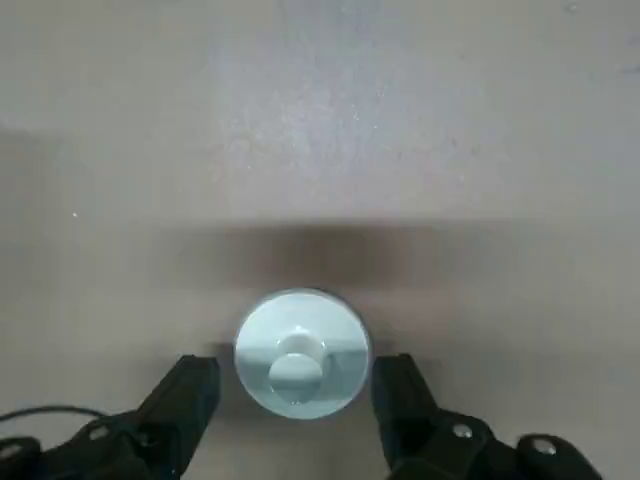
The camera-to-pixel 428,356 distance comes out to 17.7 centimeters.
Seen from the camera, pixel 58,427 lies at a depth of 18.9 centimeters.
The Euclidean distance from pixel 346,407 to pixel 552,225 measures 12.4 centimeters.
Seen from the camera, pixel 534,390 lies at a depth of 17.8 centimeters.
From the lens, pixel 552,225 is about 16.7 centimeters away.
